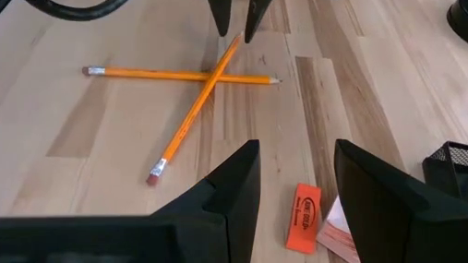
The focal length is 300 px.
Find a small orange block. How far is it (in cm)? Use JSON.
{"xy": [302, 215], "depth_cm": 22.4}
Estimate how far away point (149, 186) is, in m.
0.22
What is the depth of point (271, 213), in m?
0.23
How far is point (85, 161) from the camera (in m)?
0.23
